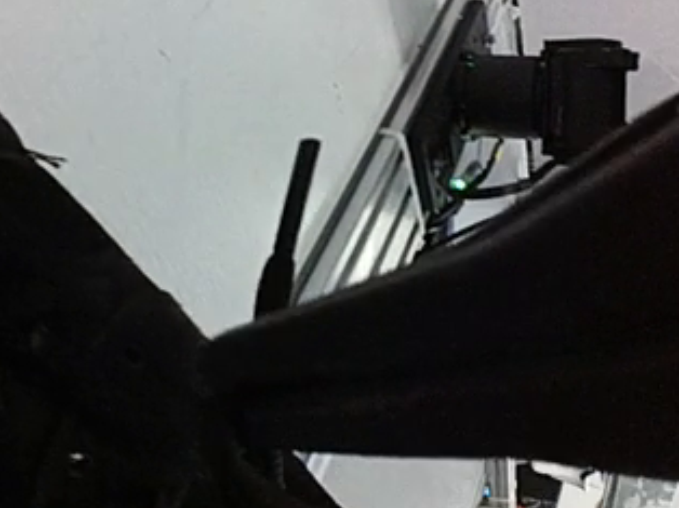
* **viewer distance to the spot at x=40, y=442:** 104 mm
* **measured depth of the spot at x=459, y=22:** 550 mm
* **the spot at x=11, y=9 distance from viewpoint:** 186 mm
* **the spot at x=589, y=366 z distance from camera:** 59 mm
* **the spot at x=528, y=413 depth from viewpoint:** 61 mm
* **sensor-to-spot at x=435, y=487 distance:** 667 mm
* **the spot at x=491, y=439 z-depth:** 64 mm
